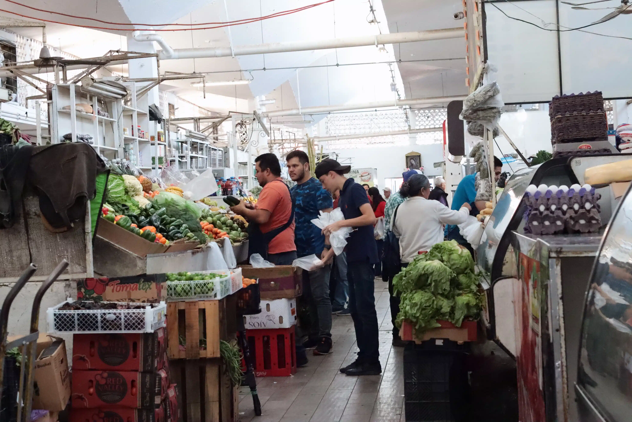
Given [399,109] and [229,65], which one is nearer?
[229,65]

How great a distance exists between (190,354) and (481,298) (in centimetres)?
175

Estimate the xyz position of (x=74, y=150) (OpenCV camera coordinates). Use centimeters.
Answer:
(-141, -35, 348)

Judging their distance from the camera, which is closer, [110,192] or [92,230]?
[92,230]

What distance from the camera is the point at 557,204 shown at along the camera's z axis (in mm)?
2430

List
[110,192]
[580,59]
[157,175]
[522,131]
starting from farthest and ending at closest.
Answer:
[522,131]
[157,175]
[580,59]
[110,192]

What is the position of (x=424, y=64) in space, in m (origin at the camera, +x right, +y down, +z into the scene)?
(2.98, -4.01, 16.41)

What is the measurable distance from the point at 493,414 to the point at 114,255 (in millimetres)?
2758

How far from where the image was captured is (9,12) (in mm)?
10867

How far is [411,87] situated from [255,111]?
674 centimetres

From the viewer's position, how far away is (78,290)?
3.45 meters

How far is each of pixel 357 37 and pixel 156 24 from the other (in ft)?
14.9

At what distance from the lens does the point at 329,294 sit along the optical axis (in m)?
6.77

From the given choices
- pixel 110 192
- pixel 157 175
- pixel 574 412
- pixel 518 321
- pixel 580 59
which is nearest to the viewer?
pixel 574 412

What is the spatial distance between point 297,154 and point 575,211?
128 inches

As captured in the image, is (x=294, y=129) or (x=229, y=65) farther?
(x=294, y=129)

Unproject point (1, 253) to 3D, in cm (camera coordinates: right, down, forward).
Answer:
(-196, 27, 373)

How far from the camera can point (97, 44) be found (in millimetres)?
15273

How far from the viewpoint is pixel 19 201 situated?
3.57m

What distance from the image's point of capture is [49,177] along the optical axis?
3500 millimetres

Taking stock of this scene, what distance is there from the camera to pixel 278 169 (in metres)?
5.39

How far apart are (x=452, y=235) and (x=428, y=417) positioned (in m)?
3.05

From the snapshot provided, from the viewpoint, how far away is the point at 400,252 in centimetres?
564
